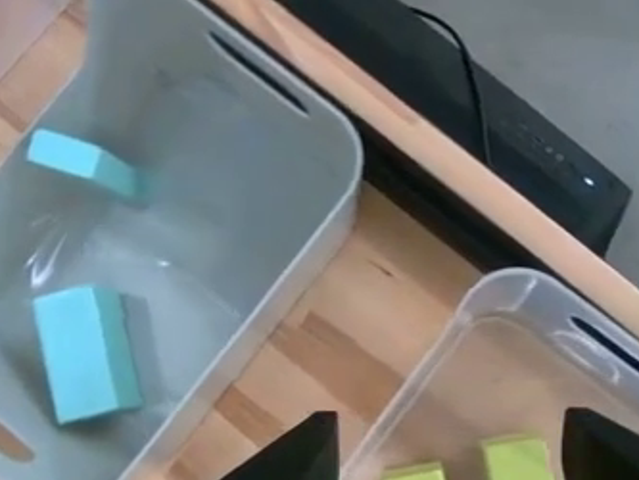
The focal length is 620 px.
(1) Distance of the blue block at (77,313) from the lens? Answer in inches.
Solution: 11.4 inches
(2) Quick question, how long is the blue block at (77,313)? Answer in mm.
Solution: 60 millimetres
